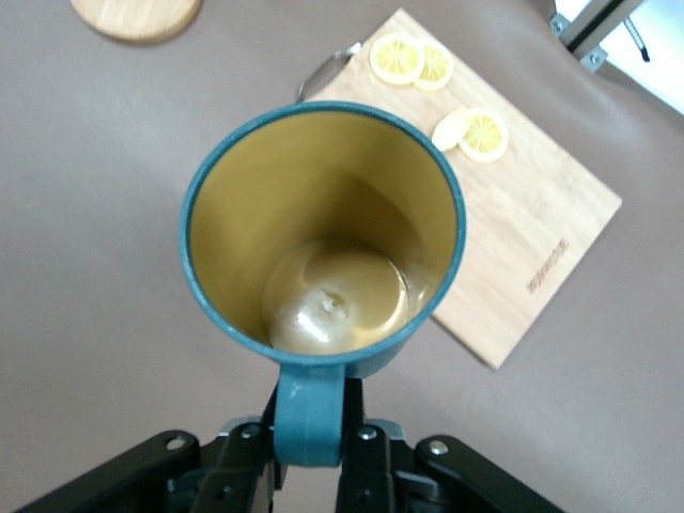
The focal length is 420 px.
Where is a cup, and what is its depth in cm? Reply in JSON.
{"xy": [324, 213], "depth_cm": 18.2}
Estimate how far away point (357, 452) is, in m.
0.109
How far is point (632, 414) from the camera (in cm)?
43.5
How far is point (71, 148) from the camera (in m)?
0.417
